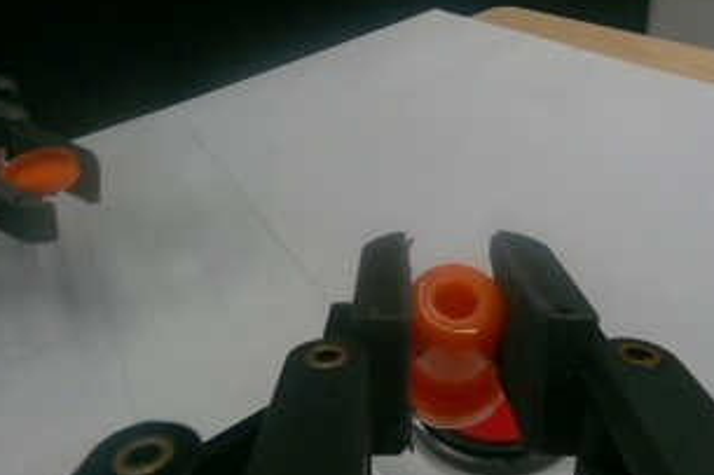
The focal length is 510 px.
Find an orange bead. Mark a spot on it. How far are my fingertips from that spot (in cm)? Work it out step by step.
Where the fingertips would meet: at (446, 286), depth: about 11.2 cm
Orange bead: at (457, 300), depth: about 9.5 cm
Ahead = object depth - fingertip depth = 9.5 - 11.2 = -1.7 cm
Right of the fingertips: about 0.1 cm
Down from the fingertips: about 0.1 cm
Straight-line distance = sqrt(ahead^2 + right^2 + down^2) = sqrt((-1.7)^2 + 0.1^2 + 0.1^2) = 1.7 cm
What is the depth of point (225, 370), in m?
0.215
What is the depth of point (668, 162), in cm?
28.0
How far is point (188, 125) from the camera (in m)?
0.406
